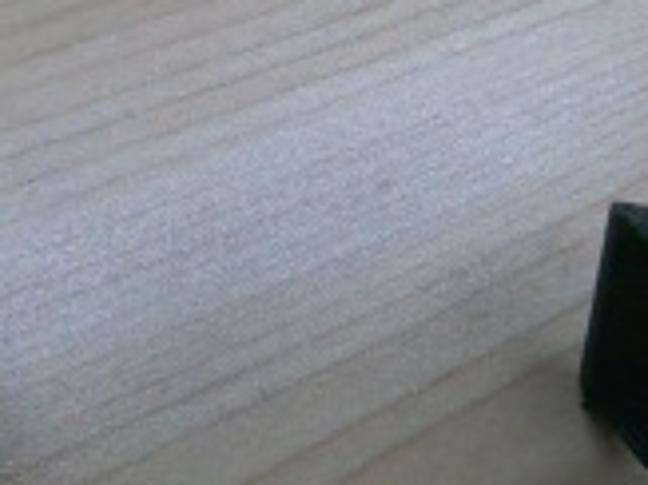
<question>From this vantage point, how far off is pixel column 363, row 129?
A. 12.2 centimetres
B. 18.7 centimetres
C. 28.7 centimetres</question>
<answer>A</answer>
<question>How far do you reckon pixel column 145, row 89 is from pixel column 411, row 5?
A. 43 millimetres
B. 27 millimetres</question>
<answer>A</answer>
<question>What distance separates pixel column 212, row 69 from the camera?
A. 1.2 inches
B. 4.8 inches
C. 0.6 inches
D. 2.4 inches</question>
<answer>B</answer>
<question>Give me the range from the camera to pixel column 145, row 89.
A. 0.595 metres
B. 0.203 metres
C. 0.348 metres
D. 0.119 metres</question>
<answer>D</answer>
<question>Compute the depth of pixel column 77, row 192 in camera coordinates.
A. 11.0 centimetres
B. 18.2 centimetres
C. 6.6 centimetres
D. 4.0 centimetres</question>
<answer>A</answer>
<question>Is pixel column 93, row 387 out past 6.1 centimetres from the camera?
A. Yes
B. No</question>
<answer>A</answer>
